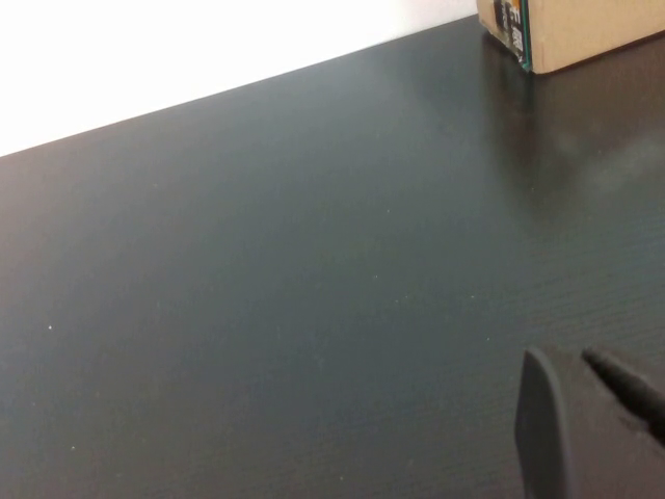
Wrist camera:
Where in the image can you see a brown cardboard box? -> column 582, row 31
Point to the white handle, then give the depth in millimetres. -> There isn't a white handle in this view.
